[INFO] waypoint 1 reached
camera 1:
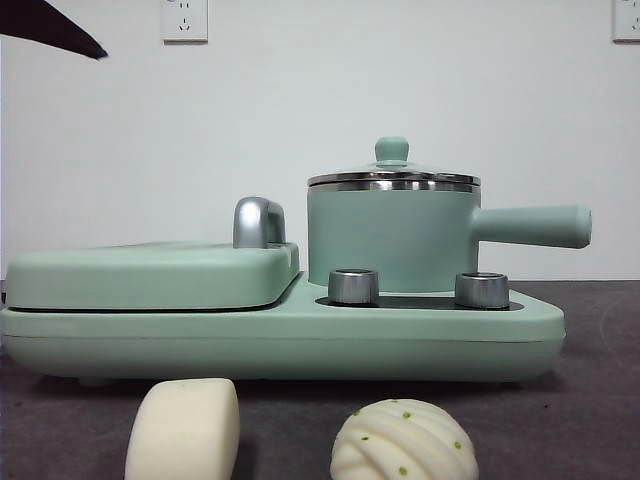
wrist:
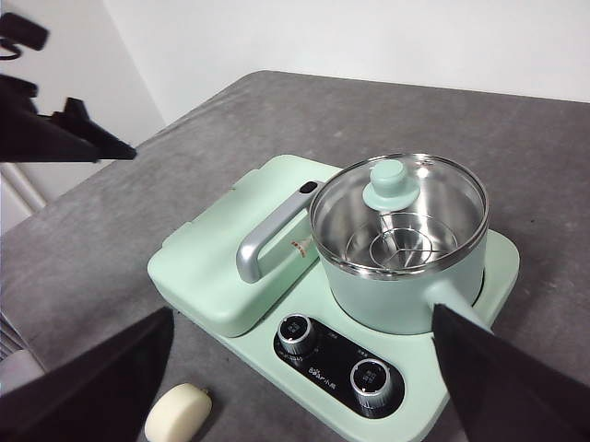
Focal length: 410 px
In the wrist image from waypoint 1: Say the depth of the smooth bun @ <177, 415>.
39.1cm
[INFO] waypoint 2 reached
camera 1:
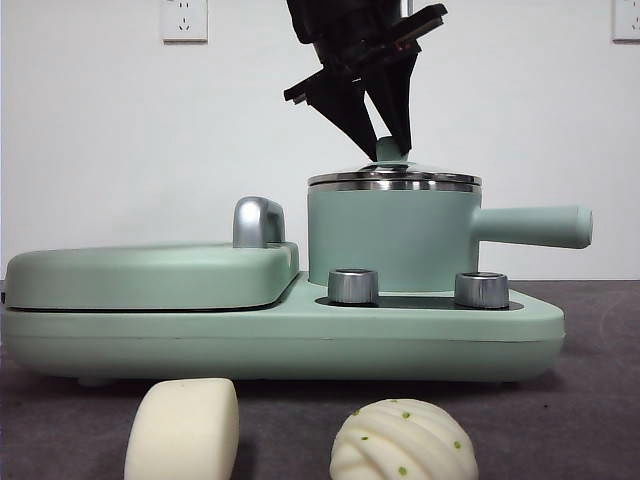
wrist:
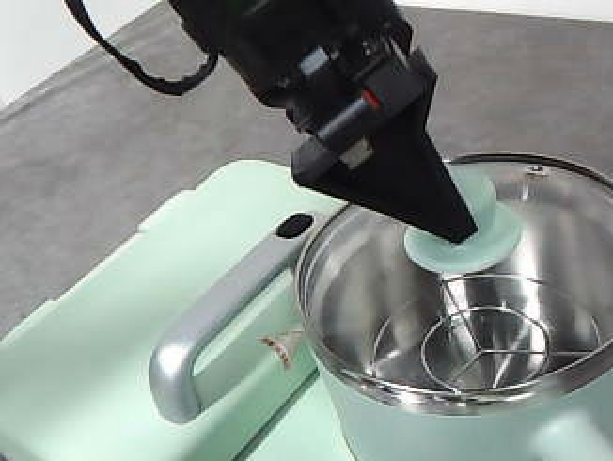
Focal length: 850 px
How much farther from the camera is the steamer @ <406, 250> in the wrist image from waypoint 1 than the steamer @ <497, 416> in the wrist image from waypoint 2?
6.1cm
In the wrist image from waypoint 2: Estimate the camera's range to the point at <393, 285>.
40.8cm
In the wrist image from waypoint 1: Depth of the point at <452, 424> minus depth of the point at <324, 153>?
-36.9cm
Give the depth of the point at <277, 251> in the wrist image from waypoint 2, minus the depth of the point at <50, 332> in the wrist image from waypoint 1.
-12.4cm
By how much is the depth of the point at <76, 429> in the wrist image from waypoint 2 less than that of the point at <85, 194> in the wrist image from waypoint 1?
40.0cm
